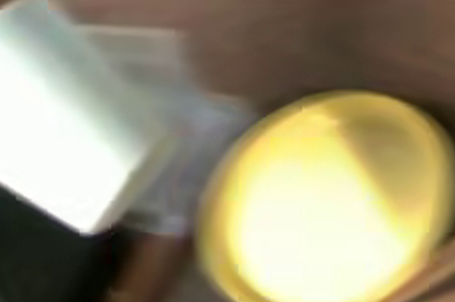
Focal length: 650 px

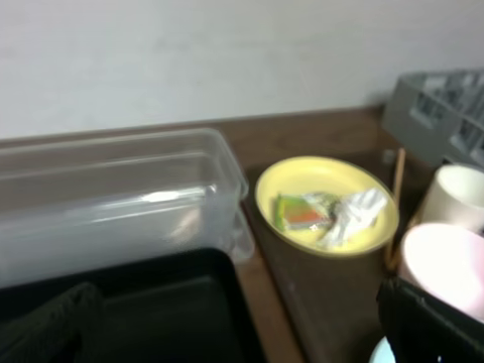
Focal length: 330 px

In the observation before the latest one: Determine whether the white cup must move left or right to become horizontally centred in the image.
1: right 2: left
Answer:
1: right
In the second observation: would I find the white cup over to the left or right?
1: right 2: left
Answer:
1: right
